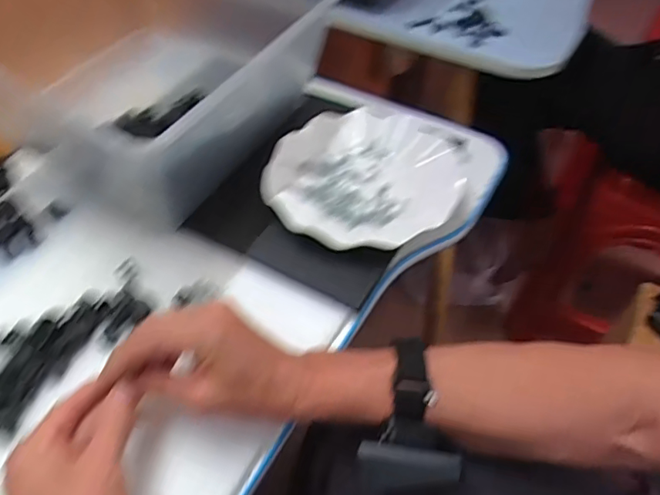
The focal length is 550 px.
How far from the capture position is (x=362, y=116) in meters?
0.599

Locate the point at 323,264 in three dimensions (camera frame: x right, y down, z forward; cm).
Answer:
(-0.6, 1.5, 48.3)

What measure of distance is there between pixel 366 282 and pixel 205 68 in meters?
0.395

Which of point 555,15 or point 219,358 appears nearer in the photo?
point 219,358

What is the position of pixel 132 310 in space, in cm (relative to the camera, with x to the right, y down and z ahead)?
(-16.7, 5.3, 46.2)

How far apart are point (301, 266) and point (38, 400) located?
0.758 feet

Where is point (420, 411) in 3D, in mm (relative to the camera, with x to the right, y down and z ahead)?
(62, 112, 374)

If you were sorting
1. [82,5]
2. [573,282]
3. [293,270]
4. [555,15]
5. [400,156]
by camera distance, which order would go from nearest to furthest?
[293,270], [400,156], [555,15], [82,5], [573,282]

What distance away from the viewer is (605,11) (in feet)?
2.591

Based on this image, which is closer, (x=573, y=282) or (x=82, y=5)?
(x=82, y=5)

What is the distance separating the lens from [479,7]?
683mm

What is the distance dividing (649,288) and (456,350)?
18.15 inches

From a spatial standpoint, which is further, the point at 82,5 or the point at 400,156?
the point at 82,5

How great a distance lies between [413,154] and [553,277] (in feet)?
2.224

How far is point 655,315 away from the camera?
68.8cm

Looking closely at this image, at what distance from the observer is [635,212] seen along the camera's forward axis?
2.885 ft

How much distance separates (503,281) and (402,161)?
0.759 m

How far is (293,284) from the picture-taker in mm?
491

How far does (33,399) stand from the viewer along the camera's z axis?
1.365 ft

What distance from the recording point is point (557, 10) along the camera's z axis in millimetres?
750

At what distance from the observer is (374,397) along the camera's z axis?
378mm

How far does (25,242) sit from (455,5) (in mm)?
571

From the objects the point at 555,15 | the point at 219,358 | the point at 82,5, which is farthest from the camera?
the point at 82,5
